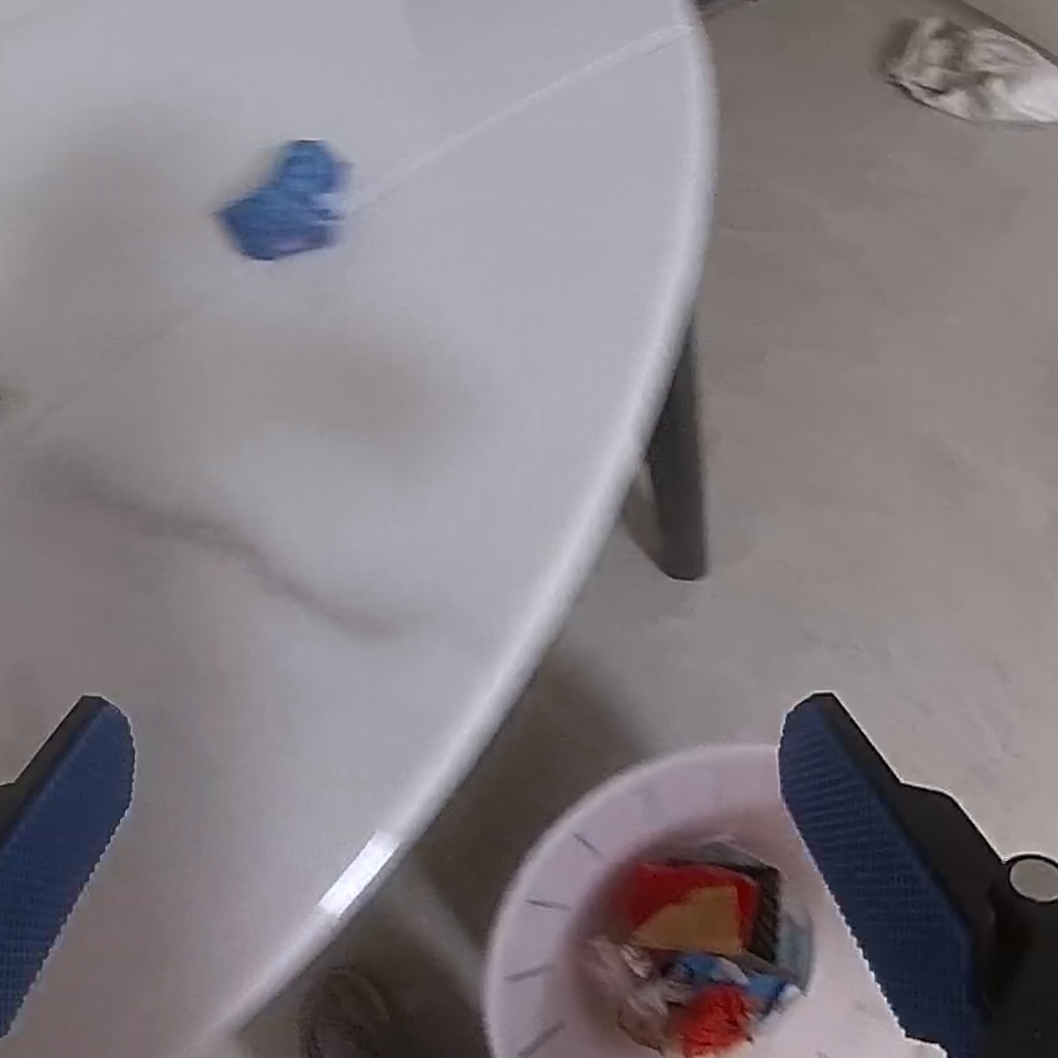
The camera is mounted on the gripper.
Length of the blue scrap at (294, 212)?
about 51 millimetres
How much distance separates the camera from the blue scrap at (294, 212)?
about 292 millimetres
